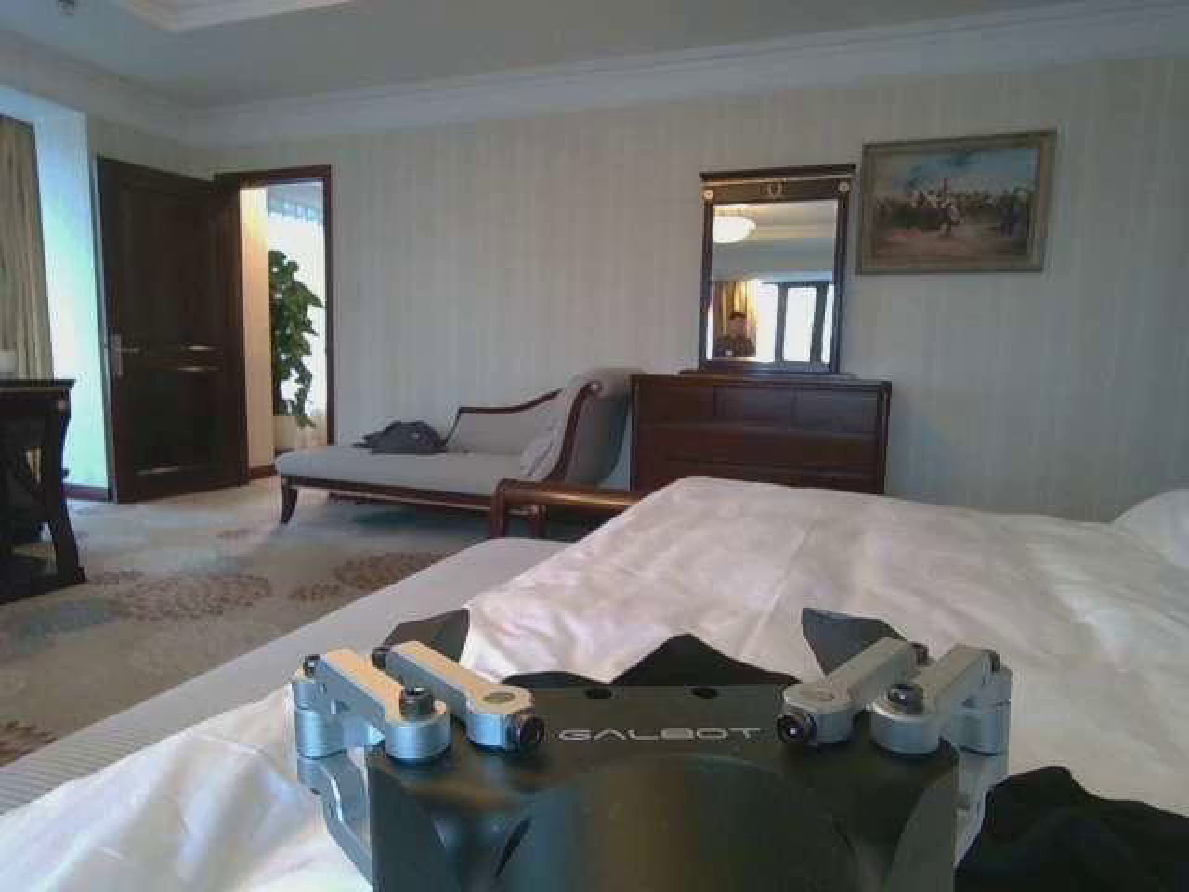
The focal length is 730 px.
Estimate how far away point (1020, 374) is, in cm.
322.9
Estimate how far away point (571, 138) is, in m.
3.793
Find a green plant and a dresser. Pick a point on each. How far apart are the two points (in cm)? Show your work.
Green plant: pixel (290, 301), depth ~ 528.5 cm
Dresser: pixel (773, 428), depth ~ 318.5 cm
Difference in the image plane ~ 314.2 cm
Depth difference = 528.5 - 318.5 = 210.0 cm
Total distance = sqrt(difference in the image plane**2 + depth difference**2) = sqrt(314.2**2 + 210.0**2) = 377.9 cm
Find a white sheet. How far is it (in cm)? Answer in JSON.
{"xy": [719, 562], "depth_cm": 113.0}
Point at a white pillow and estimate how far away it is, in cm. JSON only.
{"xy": [1158, 521], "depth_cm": 140.8}
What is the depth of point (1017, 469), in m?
3.274
